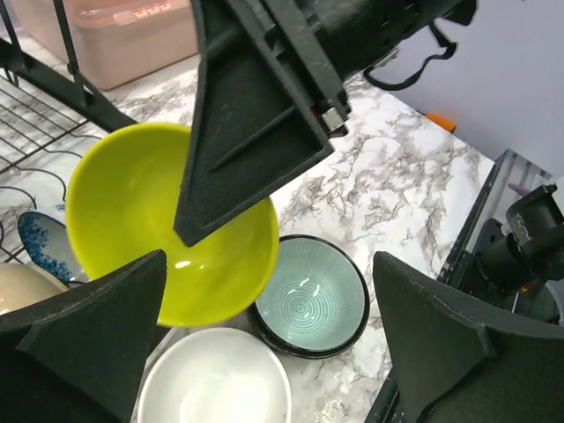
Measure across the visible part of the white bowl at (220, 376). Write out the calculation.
Real size ≈ 11.1 cm
Opposite edges: (148, 375), (286, 375)
Size in pixels = 286 - 148 = 138 px
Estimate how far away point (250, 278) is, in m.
0.193
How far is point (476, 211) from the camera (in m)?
0.550
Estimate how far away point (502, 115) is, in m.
0.633
